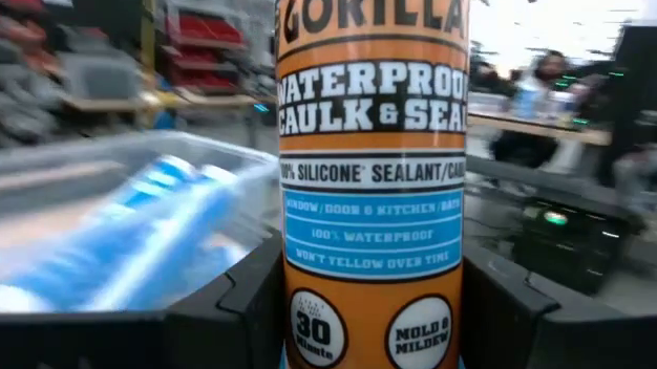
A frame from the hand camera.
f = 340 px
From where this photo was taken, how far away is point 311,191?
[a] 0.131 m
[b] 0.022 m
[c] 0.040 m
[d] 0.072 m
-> [d]
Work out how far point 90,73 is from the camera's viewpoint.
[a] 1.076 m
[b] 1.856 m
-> [b]
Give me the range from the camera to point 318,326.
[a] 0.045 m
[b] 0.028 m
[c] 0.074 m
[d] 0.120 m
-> [c]
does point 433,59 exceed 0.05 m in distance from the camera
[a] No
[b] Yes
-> [b]
